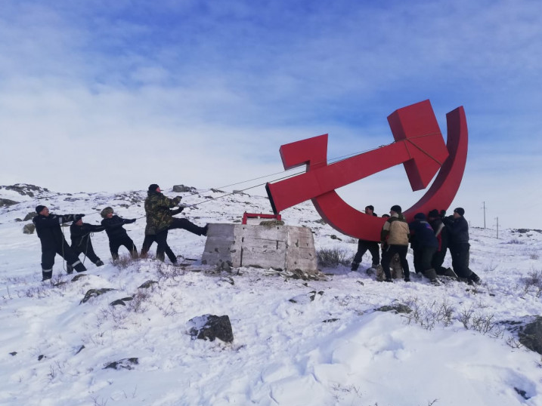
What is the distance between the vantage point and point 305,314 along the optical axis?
5491 millimetres

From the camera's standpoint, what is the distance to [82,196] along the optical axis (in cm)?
3605

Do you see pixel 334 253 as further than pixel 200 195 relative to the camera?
No

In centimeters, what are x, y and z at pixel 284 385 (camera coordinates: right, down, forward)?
(12, 166, 378)

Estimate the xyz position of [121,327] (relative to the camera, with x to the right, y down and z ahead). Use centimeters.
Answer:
(-190, 159, 525)

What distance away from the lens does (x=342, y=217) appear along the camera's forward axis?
9085 mm

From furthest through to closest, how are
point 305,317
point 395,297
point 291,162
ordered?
point 291,162 > point 395,297 > point 305,317

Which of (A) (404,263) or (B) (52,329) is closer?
(B) (52,329)

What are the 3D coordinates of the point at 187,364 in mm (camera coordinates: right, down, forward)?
(-899, 1738, 4430)

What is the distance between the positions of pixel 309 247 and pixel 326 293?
2.42m

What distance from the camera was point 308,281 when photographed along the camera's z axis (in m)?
8.04

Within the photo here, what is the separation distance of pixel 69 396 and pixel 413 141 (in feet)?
26.7

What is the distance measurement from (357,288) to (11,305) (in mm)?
5752

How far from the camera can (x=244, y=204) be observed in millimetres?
33797

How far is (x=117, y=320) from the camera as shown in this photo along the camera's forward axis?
5428mm

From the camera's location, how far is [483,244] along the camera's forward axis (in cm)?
2190

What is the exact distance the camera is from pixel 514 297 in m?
7.01

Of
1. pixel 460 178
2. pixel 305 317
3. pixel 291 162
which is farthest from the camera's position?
pixel 460 178

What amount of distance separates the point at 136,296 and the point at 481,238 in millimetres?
24973

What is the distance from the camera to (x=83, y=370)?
172 inches

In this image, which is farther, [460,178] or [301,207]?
[301,207]

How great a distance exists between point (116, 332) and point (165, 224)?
11.9 feet

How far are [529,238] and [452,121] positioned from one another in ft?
75.3
